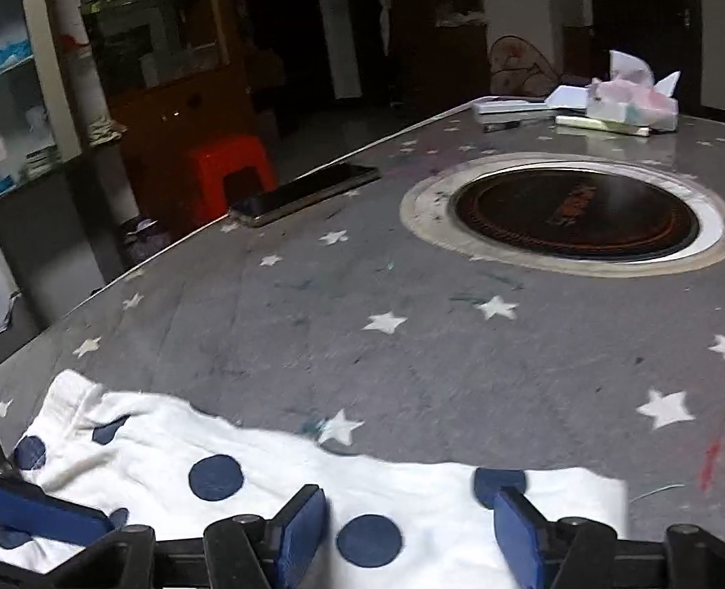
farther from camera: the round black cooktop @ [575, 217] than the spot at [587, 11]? No
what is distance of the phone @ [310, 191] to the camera 53.8 cm
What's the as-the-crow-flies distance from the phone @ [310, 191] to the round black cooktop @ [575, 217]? 27.4 cm
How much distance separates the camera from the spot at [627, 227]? 39.0 cm
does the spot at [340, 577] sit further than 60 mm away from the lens Yes
